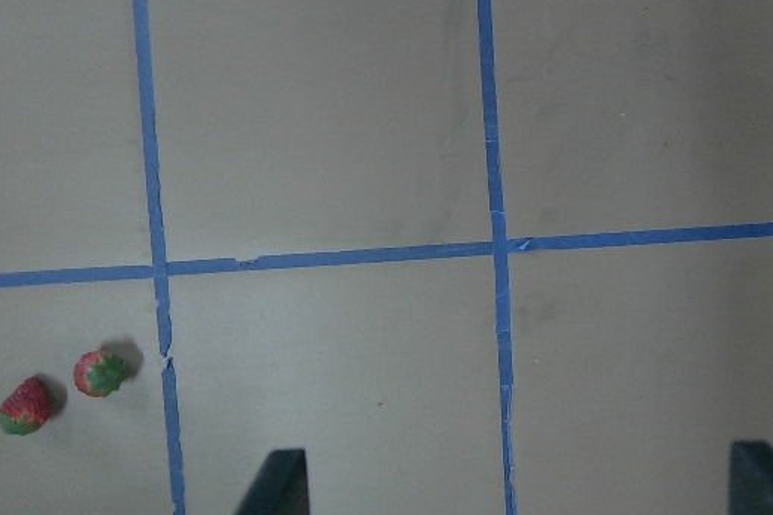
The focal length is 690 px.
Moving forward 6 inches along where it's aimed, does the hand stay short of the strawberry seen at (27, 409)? yes
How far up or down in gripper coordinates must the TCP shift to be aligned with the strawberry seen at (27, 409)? down by 4.3 inches
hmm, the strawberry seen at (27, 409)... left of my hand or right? left
